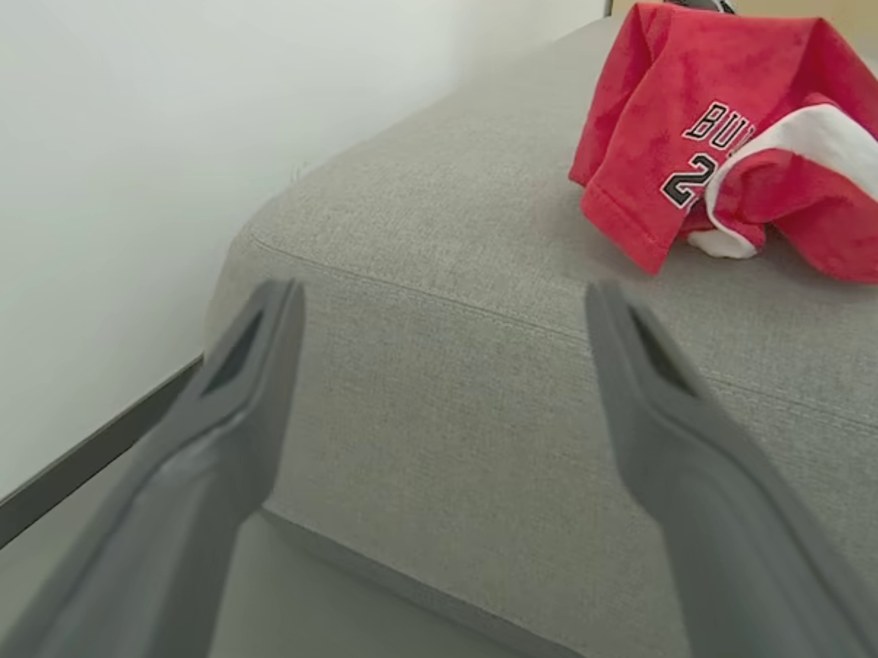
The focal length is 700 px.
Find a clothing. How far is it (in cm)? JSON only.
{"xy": [714, 74], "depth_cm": 41.0}
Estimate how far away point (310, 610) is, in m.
0.63
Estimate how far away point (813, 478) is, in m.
0.36
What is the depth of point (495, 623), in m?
0.50
